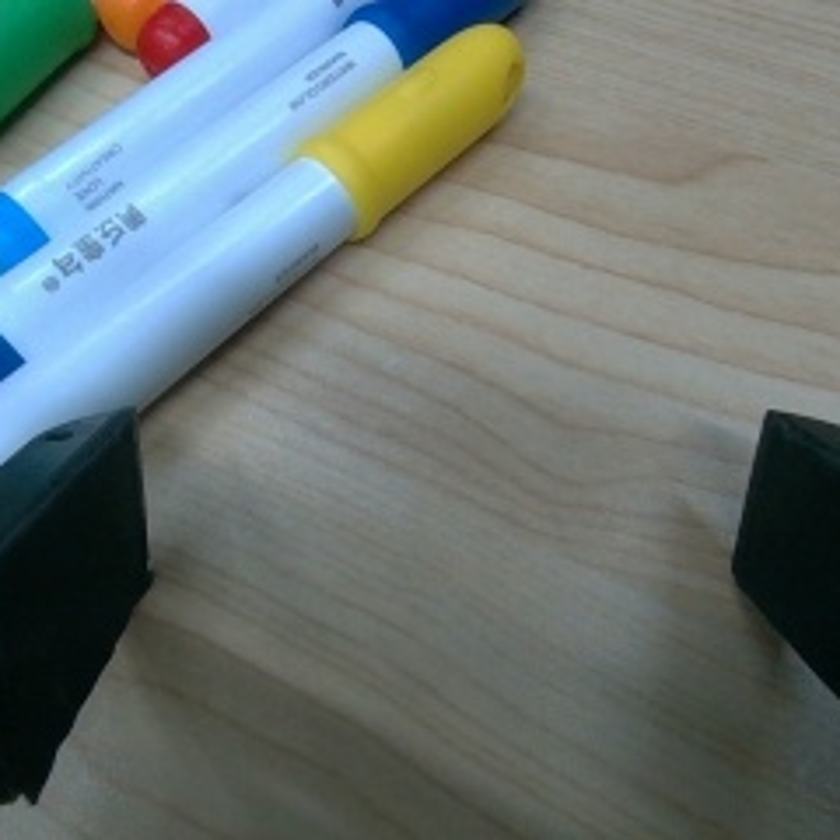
A gripper closing on the yellow cap located at (397,141) needs an opening of about 0.6 inches.
The depth at the yellow cap located at (397,141) is 4.7 inches.
